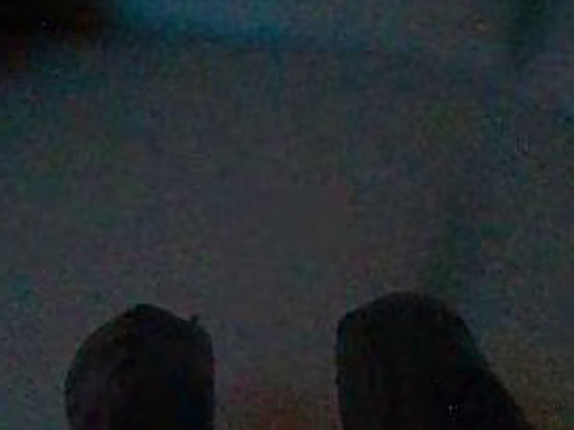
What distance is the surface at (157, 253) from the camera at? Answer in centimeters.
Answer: 17.7 cm
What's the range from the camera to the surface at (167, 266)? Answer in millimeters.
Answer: 174 mm
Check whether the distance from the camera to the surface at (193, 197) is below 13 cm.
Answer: nope
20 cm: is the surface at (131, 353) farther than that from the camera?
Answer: nope
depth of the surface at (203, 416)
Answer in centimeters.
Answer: 8.4 cm
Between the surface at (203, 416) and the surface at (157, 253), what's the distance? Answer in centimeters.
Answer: 9.5 cm
